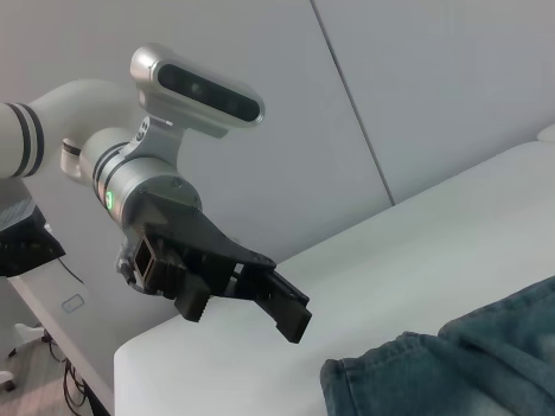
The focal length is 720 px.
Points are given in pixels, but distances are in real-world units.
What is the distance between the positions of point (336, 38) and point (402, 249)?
0.906 feet

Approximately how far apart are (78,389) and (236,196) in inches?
55.07

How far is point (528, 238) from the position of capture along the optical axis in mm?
671

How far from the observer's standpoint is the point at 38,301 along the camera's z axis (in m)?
1.741

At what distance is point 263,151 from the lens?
88.6 cm

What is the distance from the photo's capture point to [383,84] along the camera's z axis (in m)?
0.900

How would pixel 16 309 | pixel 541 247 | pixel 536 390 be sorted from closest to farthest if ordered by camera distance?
pixel 536 390 → pixel 541 247 → pixel 16 309

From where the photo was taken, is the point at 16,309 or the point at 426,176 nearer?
the point at 426,176

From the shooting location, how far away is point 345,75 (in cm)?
88.7

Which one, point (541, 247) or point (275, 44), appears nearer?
point (541, 247)

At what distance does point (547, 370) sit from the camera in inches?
18.17

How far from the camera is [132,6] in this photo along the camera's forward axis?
813 mm

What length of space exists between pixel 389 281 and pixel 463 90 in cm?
33.0

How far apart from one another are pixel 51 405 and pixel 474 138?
2.232 m

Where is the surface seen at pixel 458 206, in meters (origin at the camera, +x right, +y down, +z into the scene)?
(0.209, -0.001, 0.825)

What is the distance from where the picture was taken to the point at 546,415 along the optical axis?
1.402ft

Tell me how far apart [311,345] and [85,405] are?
1707 mm

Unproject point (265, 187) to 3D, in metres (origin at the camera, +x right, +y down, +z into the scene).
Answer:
(-0.016, -0.025, 0.897)

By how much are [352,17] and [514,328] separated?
0.475 meters

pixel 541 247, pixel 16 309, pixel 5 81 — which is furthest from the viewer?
pixel 16 309

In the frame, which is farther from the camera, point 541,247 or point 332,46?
point 332,46

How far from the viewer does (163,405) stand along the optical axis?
67.5cm

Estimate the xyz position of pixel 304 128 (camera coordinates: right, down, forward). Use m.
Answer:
(0.033, -0.098, 0.891)
